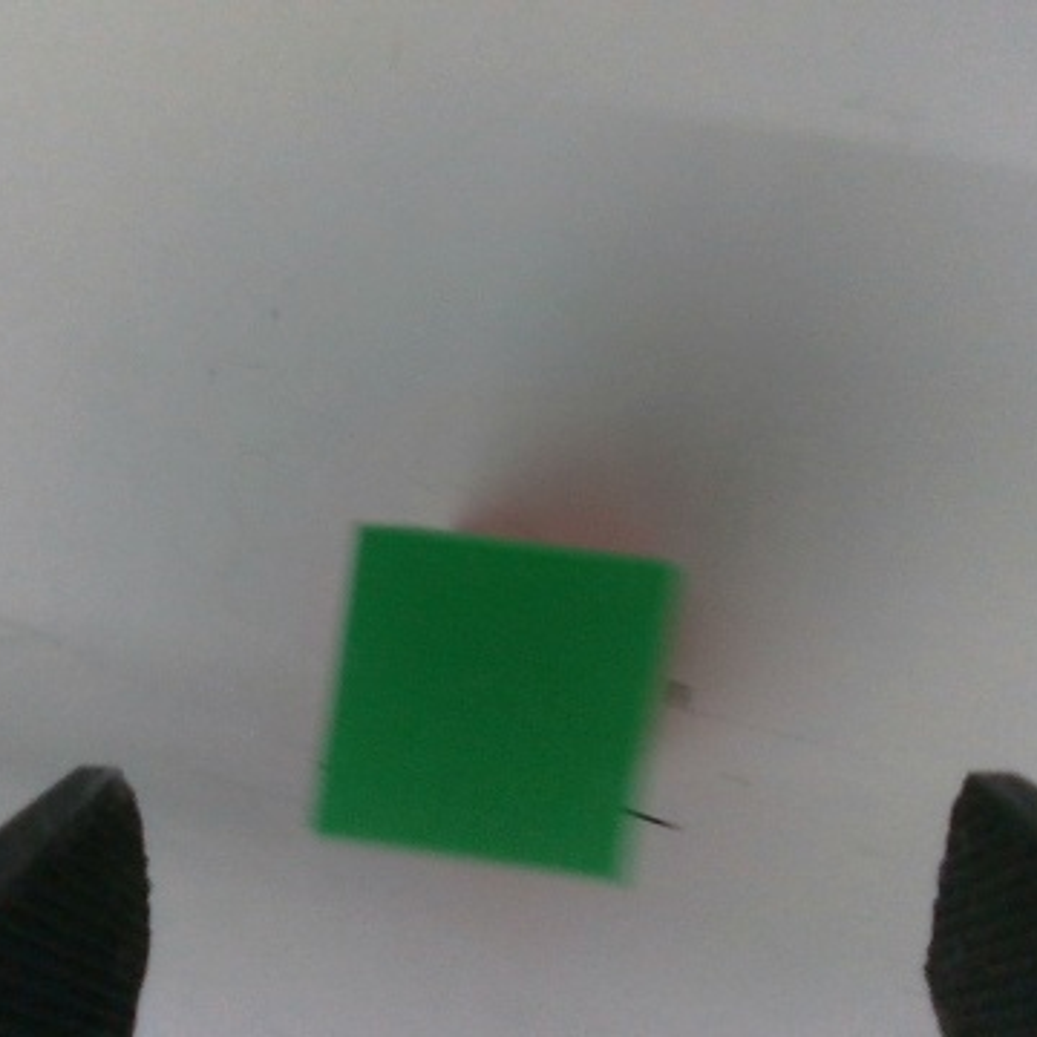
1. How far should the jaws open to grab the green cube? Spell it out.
Five centimetres
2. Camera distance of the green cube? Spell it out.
Twenty-one centimetres
